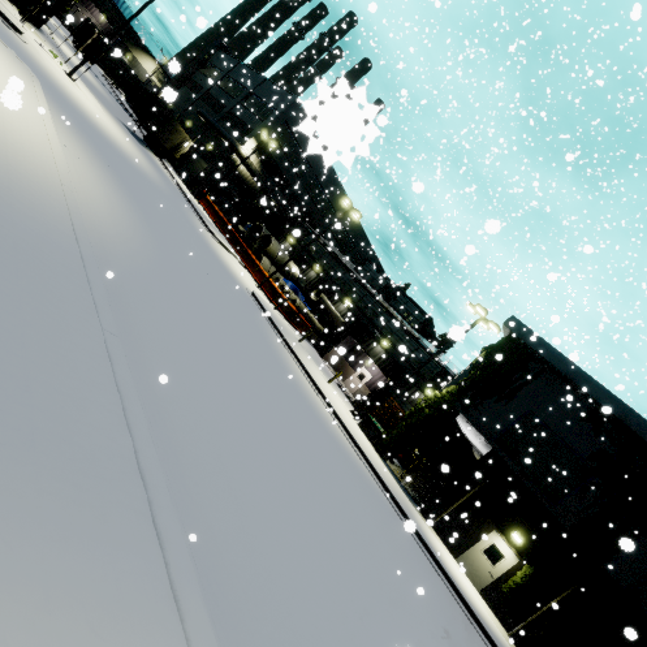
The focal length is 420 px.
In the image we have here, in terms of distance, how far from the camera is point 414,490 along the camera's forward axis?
89.6 feet

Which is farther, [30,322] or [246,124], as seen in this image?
[246,124]

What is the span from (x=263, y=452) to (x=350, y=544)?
3.12 metres

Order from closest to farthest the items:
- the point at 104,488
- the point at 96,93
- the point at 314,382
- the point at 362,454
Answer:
the point at 104,488 < the point at 362,454 < the point at 314,382 < the point at 96,93

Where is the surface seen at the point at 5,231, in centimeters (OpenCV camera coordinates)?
(-435, -127, 542)

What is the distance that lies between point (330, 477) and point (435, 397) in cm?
1300

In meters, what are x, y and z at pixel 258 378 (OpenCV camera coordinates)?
(-2.11, 1.73, 13.18)

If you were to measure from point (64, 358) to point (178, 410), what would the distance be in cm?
253

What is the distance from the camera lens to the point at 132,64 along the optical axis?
7213 cm

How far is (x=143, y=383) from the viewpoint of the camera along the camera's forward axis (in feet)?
21.2

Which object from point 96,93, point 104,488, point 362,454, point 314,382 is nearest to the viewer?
point 104,488

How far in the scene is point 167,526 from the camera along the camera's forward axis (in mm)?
4125

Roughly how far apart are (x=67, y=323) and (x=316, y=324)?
34.2 m

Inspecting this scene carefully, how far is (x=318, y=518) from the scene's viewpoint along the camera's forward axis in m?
9.06

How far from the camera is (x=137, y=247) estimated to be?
1158 centimetres

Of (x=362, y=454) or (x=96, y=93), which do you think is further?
(x=96, y=93)

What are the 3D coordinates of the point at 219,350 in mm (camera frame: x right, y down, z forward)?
(-2944, 755, 11488)

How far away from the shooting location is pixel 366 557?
1005cm

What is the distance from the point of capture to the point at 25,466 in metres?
3.21

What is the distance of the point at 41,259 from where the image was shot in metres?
5.71

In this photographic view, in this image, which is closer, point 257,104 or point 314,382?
point 314,382

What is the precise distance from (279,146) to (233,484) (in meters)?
45.3

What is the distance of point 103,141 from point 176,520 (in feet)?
68.2
